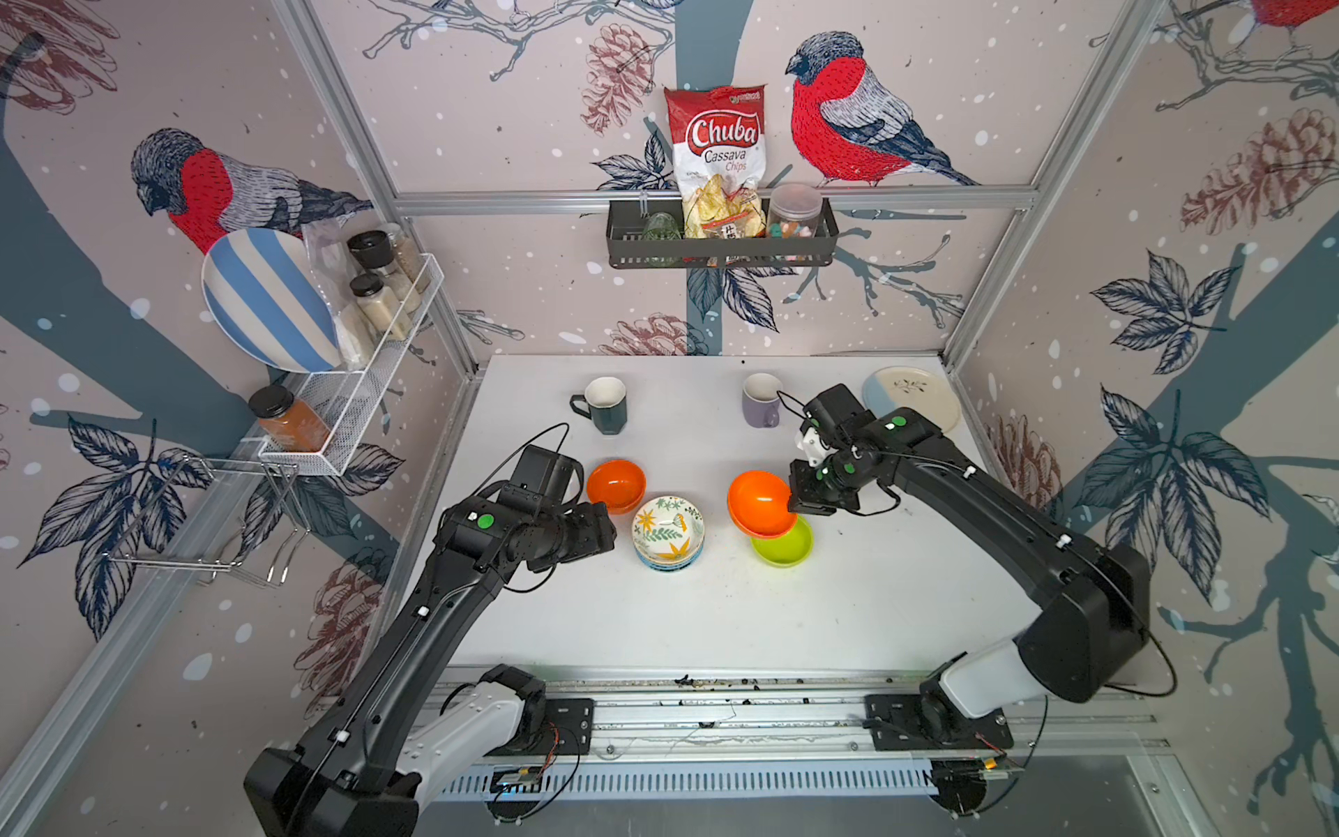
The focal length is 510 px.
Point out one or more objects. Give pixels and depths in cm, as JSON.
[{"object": "blue yellow patterned bowl", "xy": [684, 565], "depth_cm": 84.3}, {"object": "blue white striped plate", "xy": [263, 287], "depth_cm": 68.0}, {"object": "clear jar pink lid", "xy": [796, 209], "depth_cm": 82.9}, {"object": "red Chuba chips bag", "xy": [718, 132], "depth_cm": 80.4}, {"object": "orange spice jar", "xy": [286, 424], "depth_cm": 62.0}, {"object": "dark green mug", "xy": [604, 399], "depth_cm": 106.7}]
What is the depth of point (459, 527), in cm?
49.5
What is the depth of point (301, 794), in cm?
36.5
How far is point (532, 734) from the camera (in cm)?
66.7
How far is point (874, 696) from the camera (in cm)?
76.6
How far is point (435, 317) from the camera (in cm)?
113.3
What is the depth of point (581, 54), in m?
0.80
